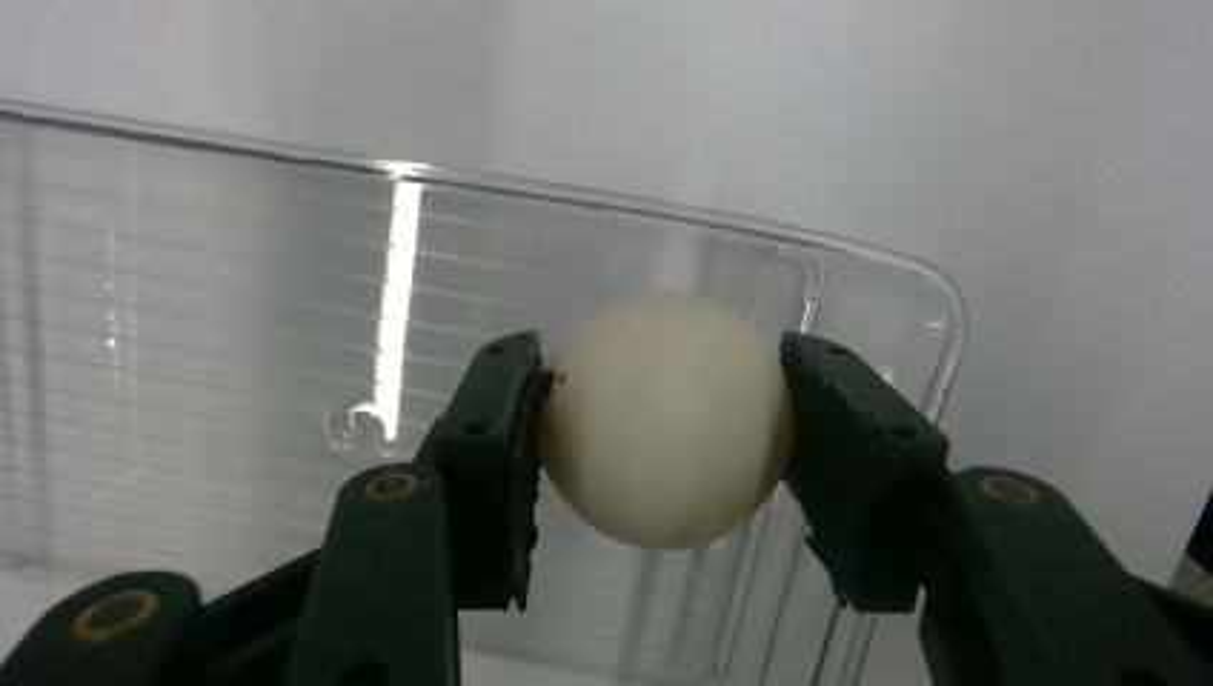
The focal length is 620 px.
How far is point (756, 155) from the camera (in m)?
0.169
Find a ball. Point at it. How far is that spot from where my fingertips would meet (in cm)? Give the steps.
Where the fingertips would meet: at (659, 384), depth ≈ 11.4 cm
Ball: at (665, 421), depth ≈ 7.5 cm
Ahead = object depth - fingertip depth = 7.5 - 11.4 = -3.9 cm
Right of the fingertips ≈ -0.3 cm
Down from the fingertips ≈ 0.2 cm
Straight-line distance = √(ahead² + right² + down²) = √((-3.9)² + (-0.3)² + 0.2²) = 3.9 cm
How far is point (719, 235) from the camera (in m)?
0.175
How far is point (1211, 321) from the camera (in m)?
0.172
